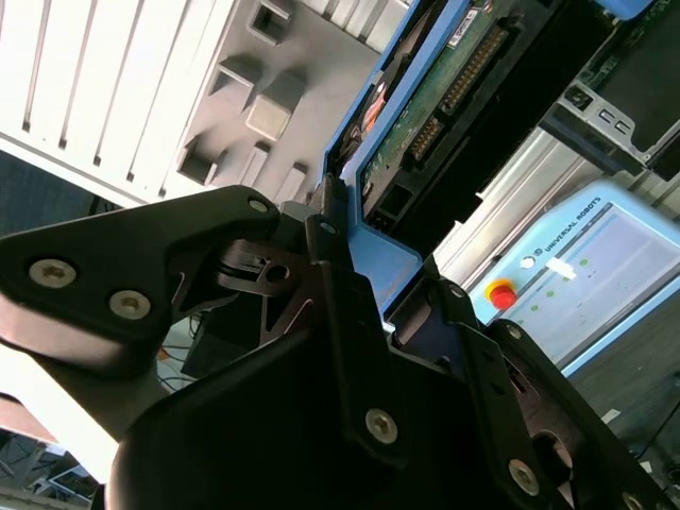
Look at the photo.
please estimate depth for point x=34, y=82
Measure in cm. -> ~44.4 centimeters
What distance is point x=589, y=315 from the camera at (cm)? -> ~55.7 centimeters
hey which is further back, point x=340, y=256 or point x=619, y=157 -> point x=619, y=157
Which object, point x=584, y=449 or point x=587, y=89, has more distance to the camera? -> point x=587, y=89
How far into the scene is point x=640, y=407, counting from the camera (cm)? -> ~191.8 centimeters
